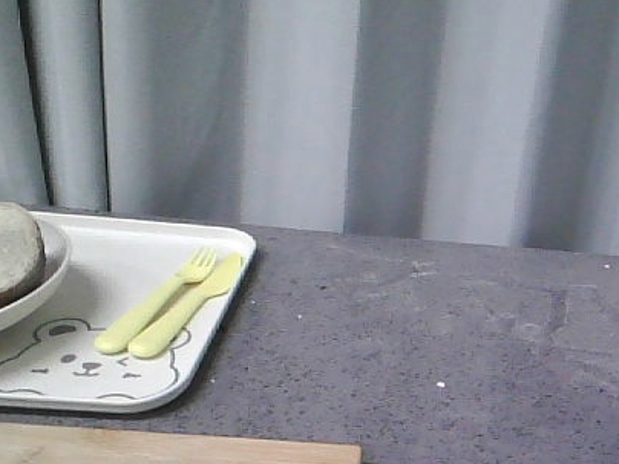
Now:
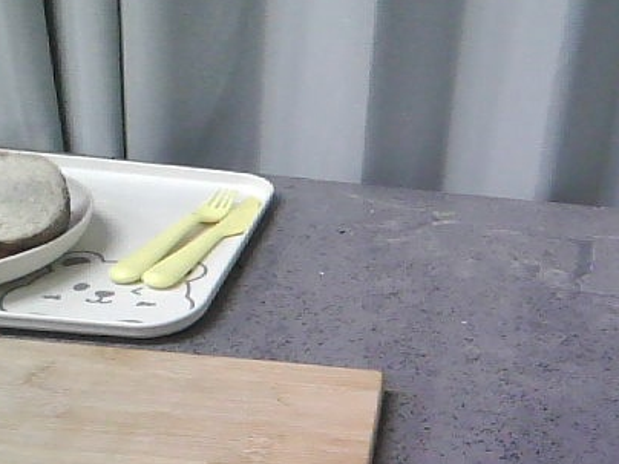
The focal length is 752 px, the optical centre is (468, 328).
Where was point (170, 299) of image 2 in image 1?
[155, 369]
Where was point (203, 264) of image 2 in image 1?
[187, 329]
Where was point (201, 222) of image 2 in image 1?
[185, 283]
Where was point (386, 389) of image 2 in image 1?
[365, 461]
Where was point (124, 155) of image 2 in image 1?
[108, 209]
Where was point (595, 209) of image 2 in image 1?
[570, 254]
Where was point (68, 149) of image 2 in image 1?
[52, 204]
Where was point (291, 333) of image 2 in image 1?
[273, 402]
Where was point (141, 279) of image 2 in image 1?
[127, 348]
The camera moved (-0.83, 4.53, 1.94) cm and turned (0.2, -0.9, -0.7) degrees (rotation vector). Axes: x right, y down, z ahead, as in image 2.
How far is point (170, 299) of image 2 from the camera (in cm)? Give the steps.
In image 1: (155, 369)
Lens distortion: small
Without the rotation = (155, 369) rotated by (-0.2, 0.9, 0.7) degrees = (168, 368)
Disparity in y = 368 - 299 = 69 px
Pixels from centre = 368 - 328 = 40 px
Depth = (focal length × move down - pixels from centre × move ahead) / disparity = (752 × 4.53 - 40 × 1.94) / 69 = (3406.56 - 77.6) / 69 = 3328.96 / 69 = 48.2 cm
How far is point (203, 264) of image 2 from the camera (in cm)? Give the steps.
In image 1: (187, 329)
Lens distortion: small
Without the rotation = (187, 329) rotated by (-0.2, 0.9, 0.7) degrees = (200, 328)
Disparity in y = 328 - 264 = 64 px
Pixels from centre = 328 - 328 = 0 px
Depth = (focal length × move down - pixels from centre × move ahead) / disparity = (752 × 4.53 - 0 × 1.94) / 64 = (3406.56 - 0) / 64 = 3406.56 / 64 = 53.2 cm
